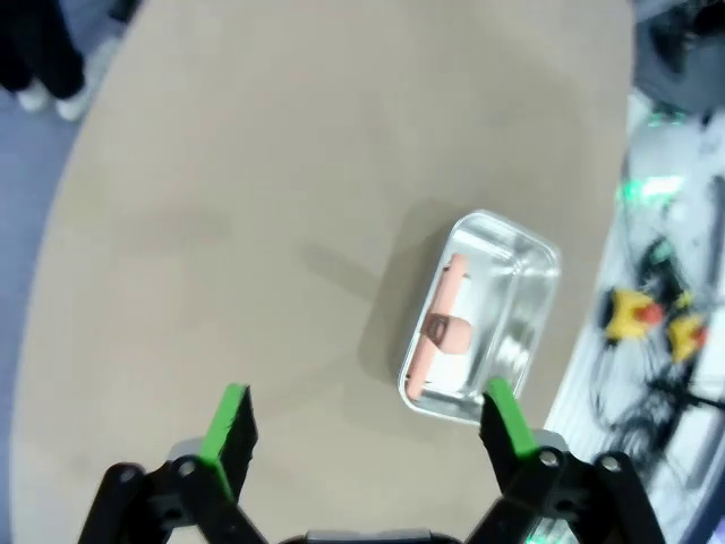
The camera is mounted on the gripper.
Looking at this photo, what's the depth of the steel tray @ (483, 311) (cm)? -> about 42.0 cm
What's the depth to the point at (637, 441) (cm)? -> about 70.3 cm
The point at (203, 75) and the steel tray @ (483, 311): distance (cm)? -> about 36.5 cm
